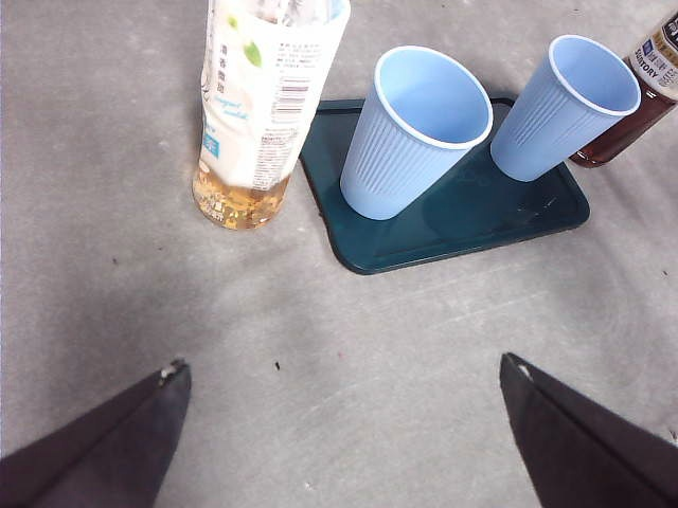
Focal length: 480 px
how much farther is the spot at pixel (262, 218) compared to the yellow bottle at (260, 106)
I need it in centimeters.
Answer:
By about 10.7 centimeters.
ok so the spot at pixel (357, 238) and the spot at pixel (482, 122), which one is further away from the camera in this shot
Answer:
The spot at pixel (357, 238).
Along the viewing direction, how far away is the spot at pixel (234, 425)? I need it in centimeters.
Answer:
Estimated at 30.0 centimeters.
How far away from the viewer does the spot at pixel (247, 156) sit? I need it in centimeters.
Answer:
The spot at pixel (247, 156) sits about 28.4 centimeters away.
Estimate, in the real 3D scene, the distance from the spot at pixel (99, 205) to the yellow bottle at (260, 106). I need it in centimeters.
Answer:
I get 16.2 centimeters.
